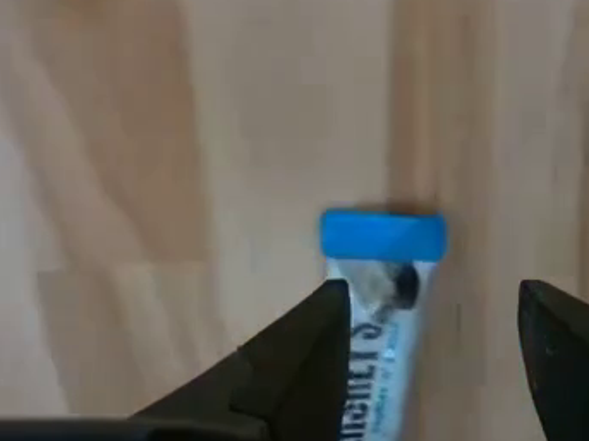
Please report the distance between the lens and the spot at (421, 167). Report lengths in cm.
Roughly 14cm
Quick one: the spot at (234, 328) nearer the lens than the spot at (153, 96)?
No
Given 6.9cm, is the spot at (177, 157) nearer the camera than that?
No
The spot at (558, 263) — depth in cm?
Roughly 16cm
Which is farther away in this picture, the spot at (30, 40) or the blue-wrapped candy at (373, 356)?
The blue-wrapped candy at (373, 356)
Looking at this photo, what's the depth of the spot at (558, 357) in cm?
Roughly 8cm
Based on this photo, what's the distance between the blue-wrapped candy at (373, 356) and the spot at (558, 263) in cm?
Roughly 6cm
